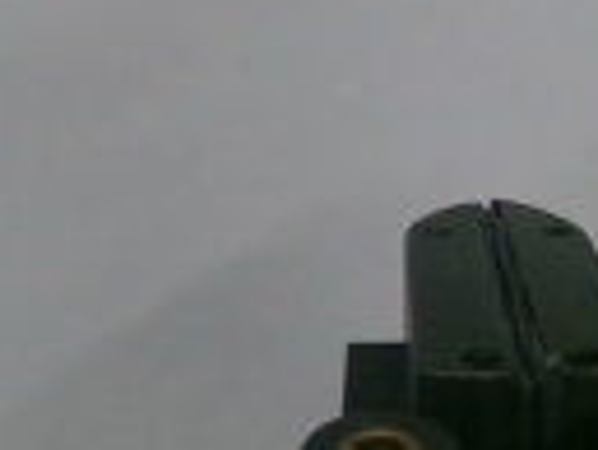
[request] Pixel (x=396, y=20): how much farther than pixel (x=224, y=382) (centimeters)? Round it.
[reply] About 3 cm further away.
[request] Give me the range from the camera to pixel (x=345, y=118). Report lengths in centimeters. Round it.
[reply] It's 15 cm away.
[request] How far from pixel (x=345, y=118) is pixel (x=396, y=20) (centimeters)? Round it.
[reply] approx 2 cm
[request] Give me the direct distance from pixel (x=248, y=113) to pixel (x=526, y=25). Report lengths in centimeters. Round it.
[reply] I get 5 cm.
